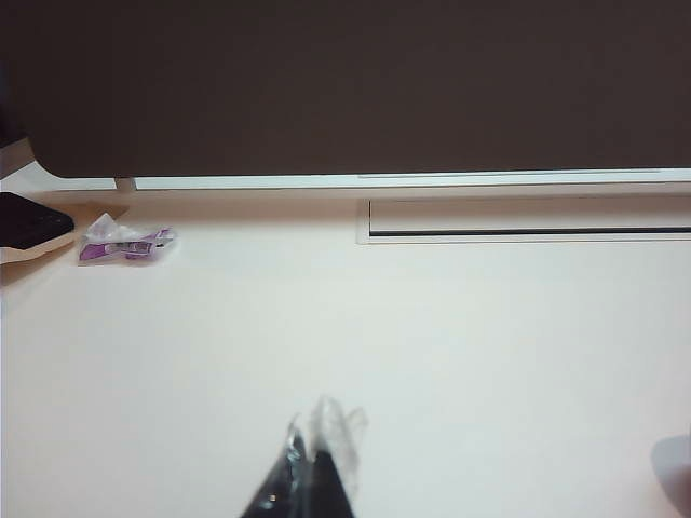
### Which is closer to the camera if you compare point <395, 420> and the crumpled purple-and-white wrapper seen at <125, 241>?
Point <395, 420>.

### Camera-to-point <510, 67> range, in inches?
Approximately 21.3 inches.

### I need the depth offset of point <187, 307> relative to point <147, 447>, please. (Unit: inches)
Approximately 5.0 inches.

